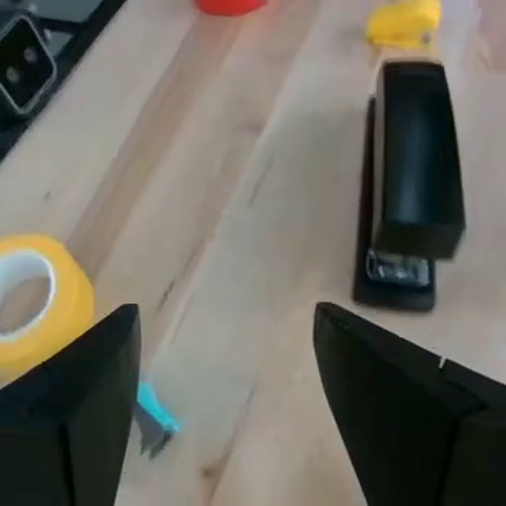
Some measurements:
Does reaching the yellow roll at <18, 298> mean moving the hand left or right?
That's left.
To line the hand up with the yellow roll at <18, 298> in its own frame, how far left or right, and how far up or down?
It's 0.097 meters to the left and 0.046 meters down.
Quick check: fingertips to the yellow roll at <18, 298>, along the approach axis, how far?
Close to 0.107 meters.
